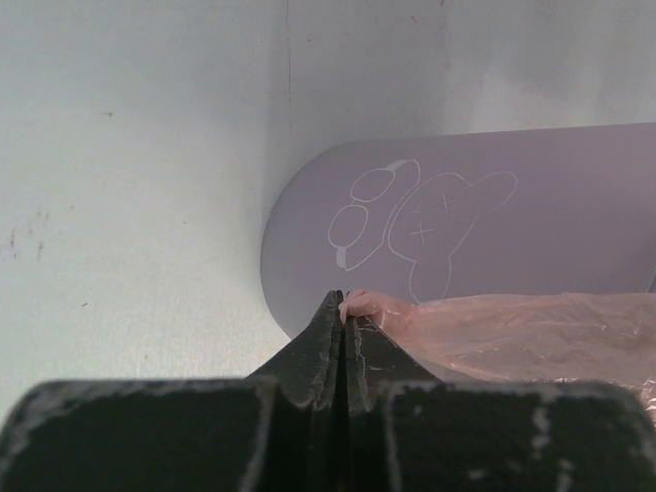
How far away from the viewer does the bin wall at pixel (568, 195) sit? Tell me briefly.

Somewhere near 16.0 centimeters.

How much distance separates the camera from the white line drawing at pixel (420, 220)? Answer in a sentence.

It's roughly 21.6 centimeters from the lens.

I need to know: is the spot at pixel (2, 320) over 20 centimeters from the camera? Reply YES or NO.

YES

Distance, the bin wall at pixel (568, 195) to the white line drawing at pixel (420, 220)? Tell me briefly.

Just about 7.2 centimeters.

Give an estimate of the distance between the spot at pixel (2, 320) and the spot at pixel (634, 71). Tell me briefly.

Approximately 76.2 centimeters.

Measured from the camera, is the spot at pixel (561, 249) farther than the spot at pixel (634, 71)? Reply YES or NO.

NO

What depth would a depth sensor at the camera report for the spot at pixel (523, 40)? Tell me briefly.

Maybe 45.2 centimeters.

